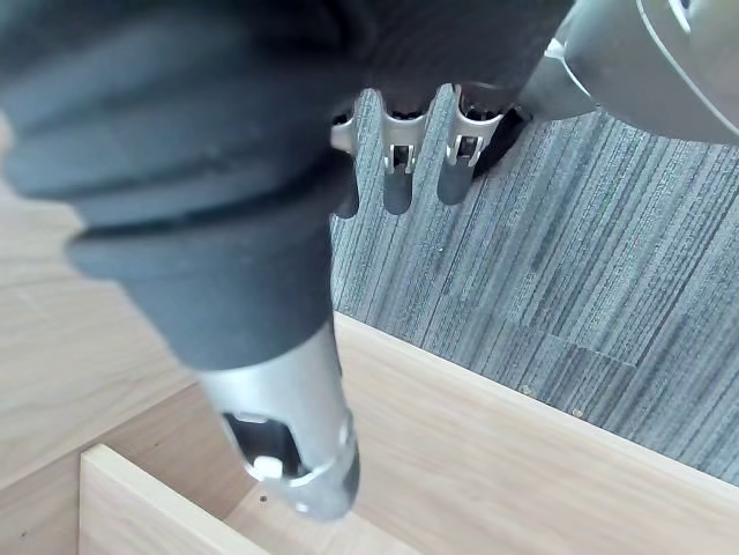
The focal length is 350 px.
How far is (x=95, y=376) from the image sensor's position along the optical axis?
0.953ft

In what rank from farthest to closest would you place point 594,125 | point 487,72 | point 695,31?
1. point 594,125
2. point 695,31
3. point 487,72

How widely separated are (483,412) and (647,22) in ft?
1.824

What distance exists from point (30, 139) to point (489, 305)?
0.624 meters

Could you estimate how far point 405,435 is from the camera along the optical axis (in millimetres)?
630

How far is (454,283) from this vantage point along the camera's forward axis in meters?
0.614

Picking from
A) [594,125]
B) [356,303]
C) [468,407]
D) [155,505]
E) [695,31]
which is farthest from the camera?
[356,303]

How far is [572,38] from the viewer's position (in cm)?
16.7

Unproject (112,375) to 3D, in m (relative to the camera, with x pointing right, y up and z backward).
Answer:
(-0.212, -0.074, -0.305)

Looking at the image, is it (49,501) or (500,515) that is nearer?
(49,501)

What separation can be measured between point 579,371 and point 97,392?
648 millimetres

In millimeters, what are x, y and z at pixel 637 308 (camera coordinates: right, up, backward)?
(424, -27, -527)

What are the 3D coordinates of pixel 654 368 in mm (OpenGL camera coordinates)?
(457, -120, -537)

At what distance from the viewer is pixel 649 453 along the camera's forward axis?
1.799 ft

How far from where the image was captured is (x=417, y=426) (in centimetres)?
62.0

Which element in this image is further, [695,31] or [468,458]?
[468,458]

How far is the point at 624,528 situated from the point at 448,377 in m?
0.344

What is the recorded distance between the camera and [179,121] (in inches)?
1.41

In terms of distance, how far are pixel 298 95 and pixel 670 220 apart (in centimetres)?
63.9

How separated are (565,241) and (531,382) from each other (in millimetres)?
245

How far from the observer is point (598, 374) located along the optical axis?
0.566m

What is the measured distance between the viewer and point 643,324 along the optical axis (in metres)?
0.529
